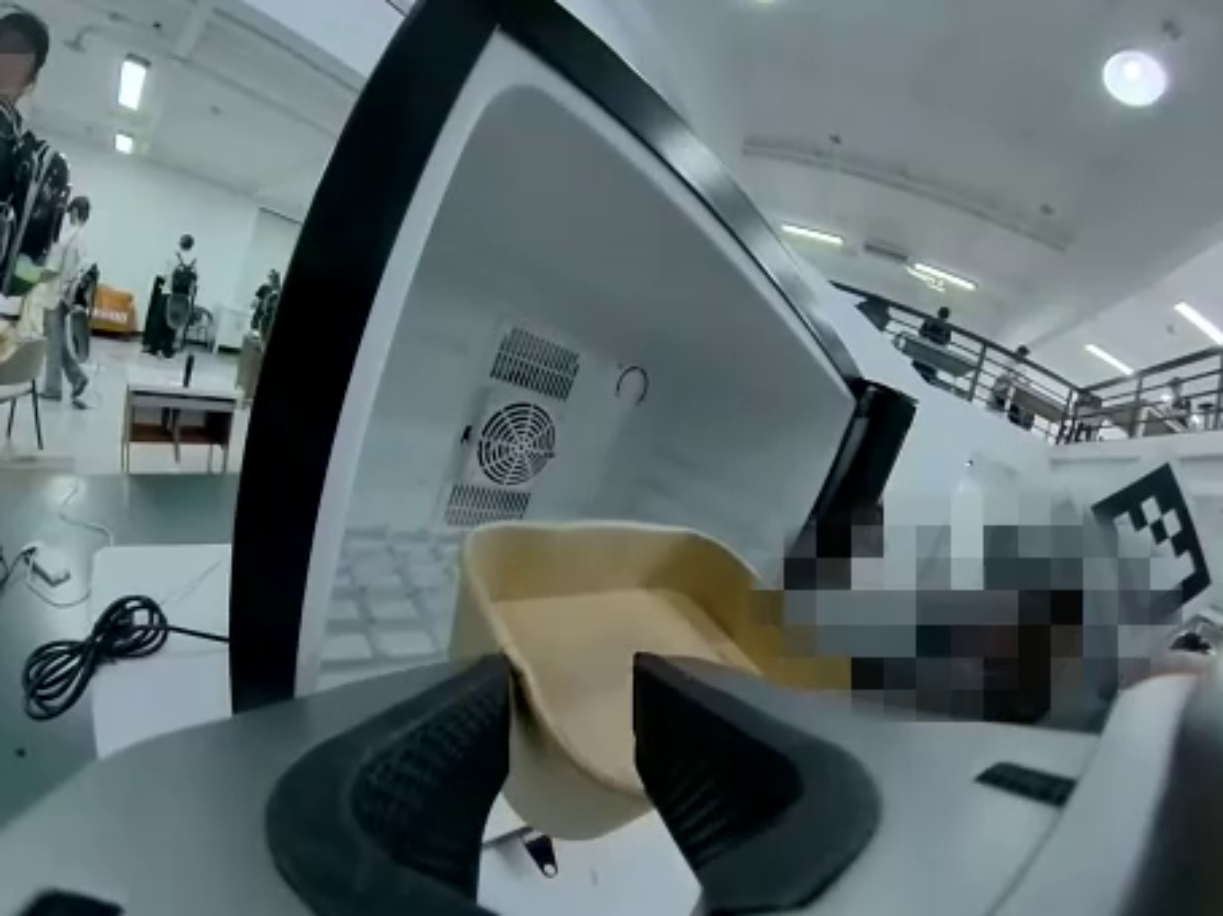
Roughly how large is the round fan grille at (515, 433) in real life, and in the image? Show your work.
True size ≈ 7.5 cm
Edge pixels: (515, 405), (515, 483)
Size in the image = 483 - 405 = 78 px
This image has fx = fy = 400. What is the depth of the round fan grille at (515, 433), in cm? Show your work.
Depth = focal length * true size / size in the image = 400 * 7.5 / 78 = 38.5 cm
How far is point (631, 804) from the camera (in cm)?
8.8
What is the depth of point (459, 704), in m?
0.07
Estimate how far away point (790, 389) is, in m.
0.34
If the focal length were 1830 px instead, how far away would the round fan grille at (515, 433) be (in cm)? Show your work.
Depth = focal length * true size / size in the image = 1830 * 7.5 / 78 = 176.0 cm
